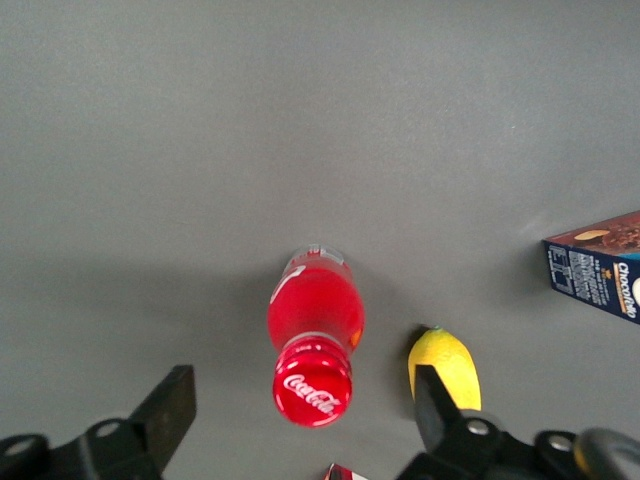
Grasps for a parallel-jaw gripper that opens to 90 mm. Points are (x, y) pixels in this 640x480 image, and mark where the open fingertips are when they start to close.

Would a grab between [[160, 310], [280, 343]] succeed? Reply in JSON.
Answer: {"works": false, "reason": "finger_hits_object"}

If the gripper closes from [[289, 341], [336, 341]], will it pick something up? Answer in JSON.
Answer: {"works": false, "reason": "too_narrow"}

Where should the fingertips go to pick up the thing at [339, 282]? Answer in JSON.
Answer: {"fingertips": [[252, 342], [372, 340]]}

